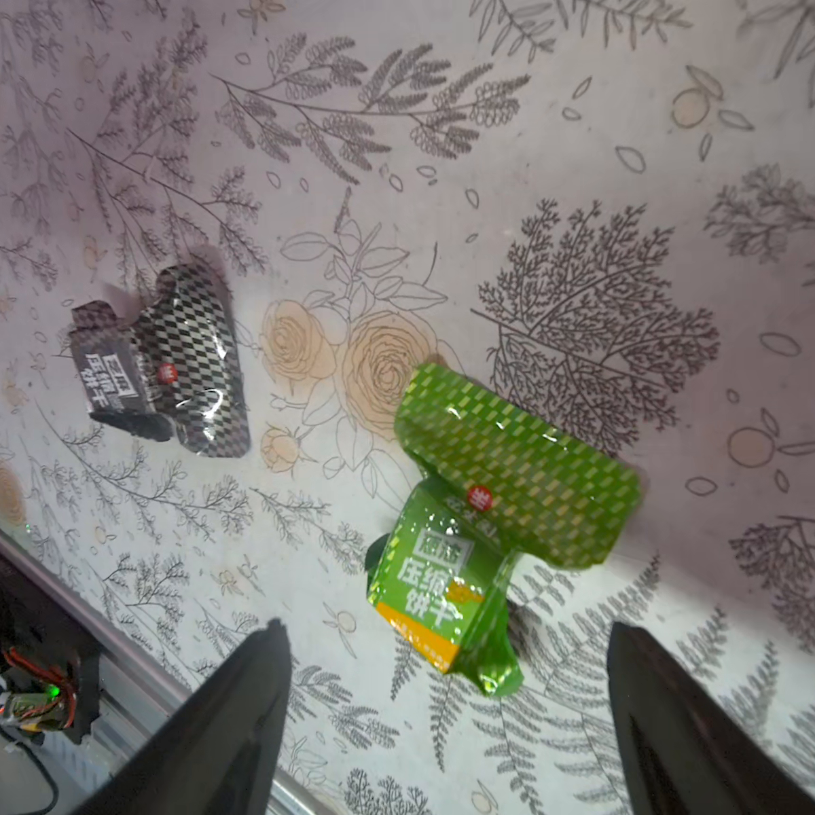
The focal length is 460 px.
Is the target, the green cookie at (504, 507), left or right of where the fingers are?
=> right
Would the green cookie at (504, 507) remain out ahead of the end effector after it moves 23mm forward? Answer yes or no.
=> Yes.
